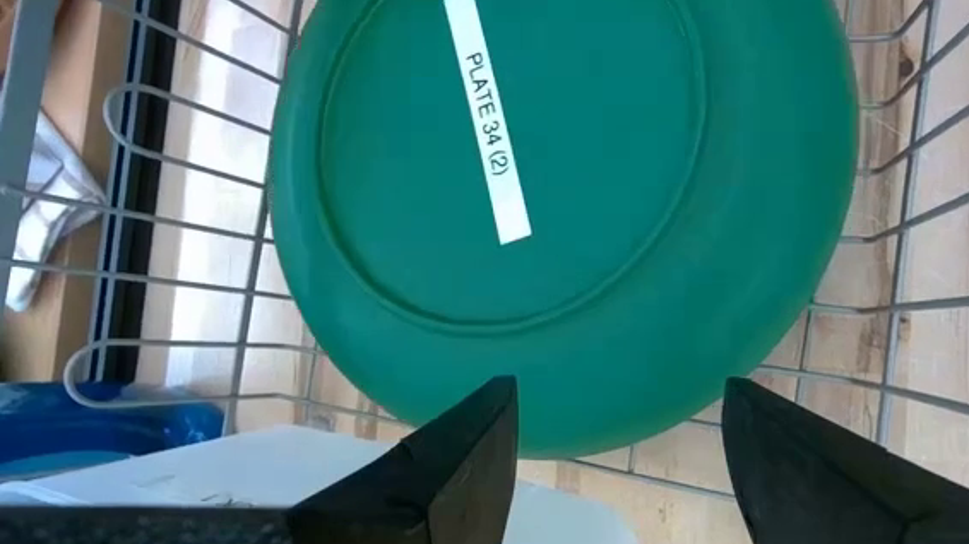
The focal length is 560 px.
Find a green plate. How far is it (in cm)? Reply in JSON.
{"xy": [663, 151], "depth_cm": 17.5}
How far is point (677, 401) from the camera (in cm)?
17.9
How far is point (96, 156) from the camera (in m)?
0.418
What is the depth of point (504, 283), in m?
0.190
